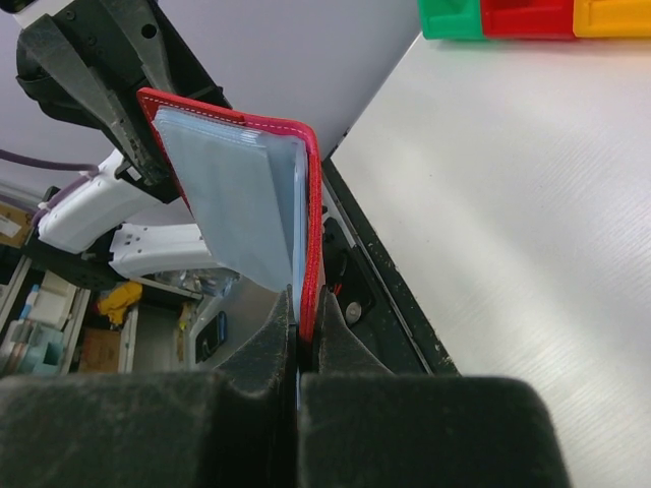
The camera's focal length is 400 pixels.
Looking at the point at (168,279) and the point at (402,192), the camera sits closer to the point at (402,192).
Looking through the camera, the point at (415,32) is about 69.2cm away.
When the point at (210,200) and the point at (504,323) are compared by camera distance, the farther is the point at (504,323).
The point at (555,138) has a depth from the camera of 39.0cm.
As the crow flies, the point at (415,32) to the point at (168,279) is 67.8cm.
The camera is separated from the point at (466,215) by 44.7cm.
